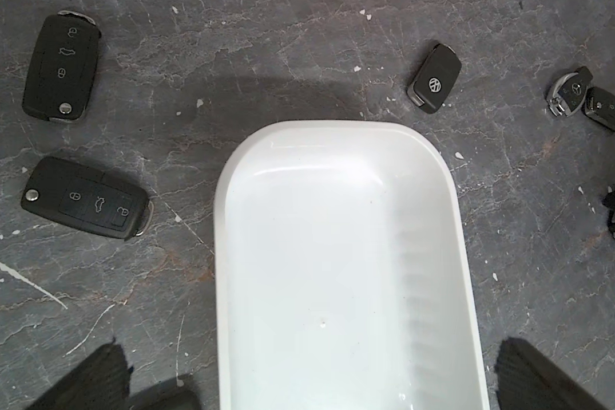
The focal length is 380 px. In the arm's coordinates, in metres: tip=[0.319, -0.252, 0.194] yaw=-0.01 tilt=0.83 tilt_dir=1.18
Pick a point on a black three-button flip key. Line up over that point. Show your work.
Black three-button flip key: pixel (82, 197)
Where the gripper would land: (228, 317)
Gap right in the image ≈ -0.081 m
Gap up in the image ≈ 0.061 m
Image right, in the arm's axes = (cos(yaw), sin(yaw)) = (cos(-0.01), sin(-0.01)) = (1.000, -0.010)
Image up, in the arm's axes = (-sin(yaw), cos(yaw)) = (0.010, 1.000)
Move = gap right · image right + gap up · image up = -0.081 · (1.000, -0.010) + 0.061 · (0.010, 1.000) = (-0.080, 0.062) m
Target = tip + move = (0.319, -0.252) + (-0.080, 0.062) = (0.239, -0.190) m
Length of the move = √((-0.080)² + 0.062²) = 0.101 m
Lined up to begin with (within 0.02 m)? 0.101 ≥ 0.02, so no
